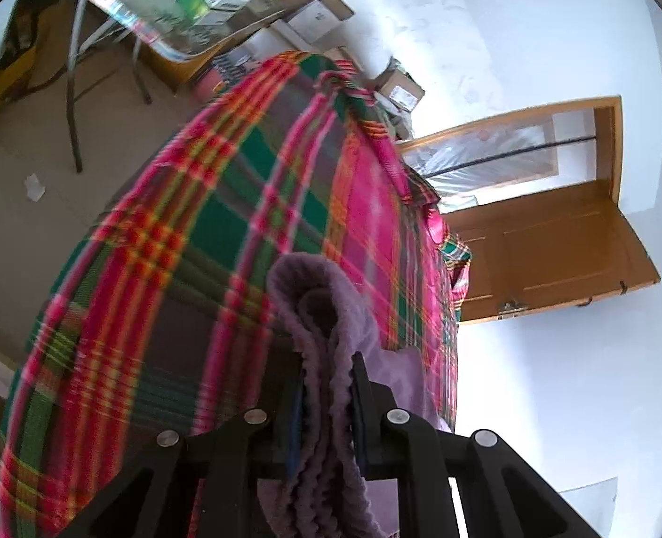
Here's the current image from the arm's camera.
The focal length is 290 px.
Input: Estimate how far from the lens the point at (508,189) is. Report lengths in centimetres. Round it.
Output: Depth: 196 cm.
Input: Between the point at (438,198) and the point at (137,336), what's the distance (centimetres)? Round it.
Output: roughly 56 cm
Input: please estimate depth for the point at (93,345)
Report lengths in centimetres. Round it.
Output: Approximately 9 cm.
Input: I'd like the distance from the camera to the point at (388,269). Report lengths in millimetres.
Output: I'd say 379 mm.
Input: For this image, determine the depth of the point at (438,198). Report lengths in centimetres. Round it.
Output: It's 54 cm away.
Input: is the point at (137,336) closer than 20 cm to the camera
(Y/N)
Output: Y.
